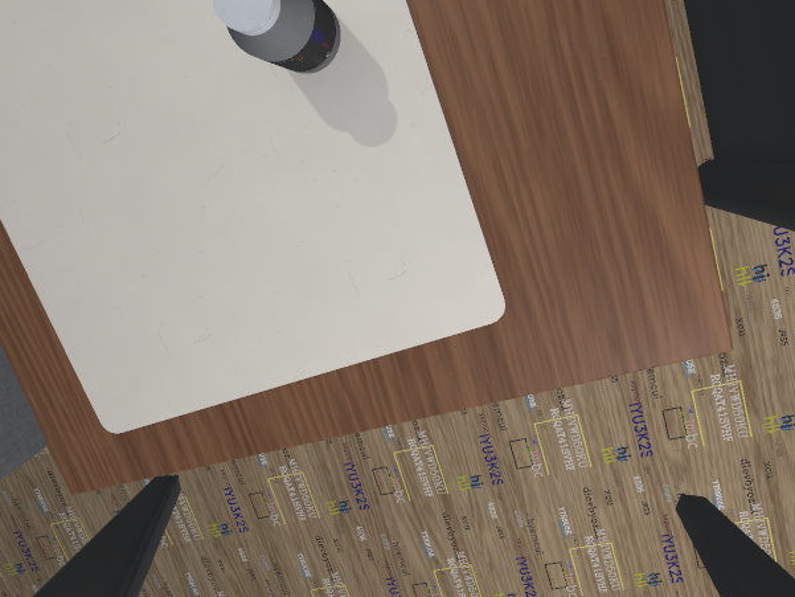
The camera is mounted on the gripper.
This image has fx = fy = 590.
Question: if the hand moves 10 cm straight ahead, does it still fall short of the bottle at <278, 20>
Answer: yes

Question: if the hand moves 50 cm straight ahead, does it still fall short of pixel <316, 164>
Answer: no

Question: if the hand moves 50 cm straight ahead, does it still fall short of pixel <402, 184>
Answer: no

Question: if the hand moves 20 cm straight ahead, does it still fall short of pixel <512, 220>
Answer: yes

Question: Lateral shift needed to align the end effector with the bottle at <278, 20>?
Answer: left 6.6 cm

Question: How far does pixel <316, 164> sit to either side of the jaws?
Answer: left 6.0 cm

